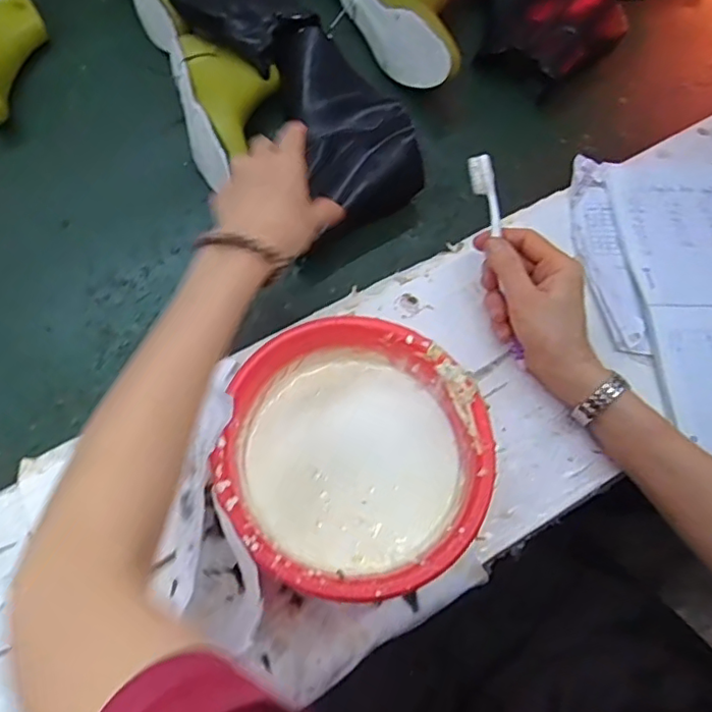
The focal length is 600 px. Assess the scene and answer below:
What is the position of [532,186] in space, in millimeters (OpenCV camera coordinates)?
(191, -186, 652)

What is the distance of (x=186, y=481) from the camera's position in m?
0.464

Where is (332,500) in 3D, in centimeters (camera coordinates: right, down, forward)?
(-1.9, 10.4, 45.2)

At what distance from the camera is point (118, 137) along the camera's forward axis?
0.667m

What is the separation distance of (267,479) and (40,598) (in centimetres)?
21.5

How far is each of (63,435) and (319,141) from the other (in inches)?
15.15

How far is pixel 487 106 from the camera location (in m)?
0.695

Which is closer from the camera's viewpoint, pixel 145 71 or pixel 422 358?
pixel 422 358

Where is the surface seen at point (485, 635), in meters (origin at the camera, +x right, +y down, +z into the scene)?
(0.104, 0.227, 0.528)

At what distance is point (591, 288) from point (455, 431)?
0.657 feet

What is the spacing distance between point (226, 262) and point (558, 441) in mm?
308

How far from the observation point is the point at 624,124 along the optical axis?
69.4 centimetres

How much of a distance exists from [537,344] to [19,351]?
0.482 m

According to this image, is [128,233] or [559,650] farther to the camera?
[128,233]

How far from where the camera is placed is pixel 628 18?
0.744 meters

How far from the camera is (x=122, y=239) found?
0.622 meters

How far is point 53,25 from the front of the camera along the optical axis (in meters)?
0.781

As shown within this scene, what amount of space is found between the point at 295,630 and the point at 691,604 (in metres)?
0.488

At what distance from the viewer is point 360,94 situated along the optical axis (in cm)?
66.7

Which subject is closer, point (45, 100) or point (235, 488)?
point (235, 488)

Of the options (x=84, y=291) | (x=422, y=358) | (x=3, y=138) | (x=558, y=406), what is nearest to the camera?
(x=422, y=358)

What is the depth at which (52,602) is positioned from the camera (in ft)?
0.824

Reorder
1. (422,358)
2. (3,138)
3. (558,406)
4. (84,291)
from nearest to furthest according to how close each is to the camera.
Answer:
(422,358), (558,406), (84,291), (3,138)
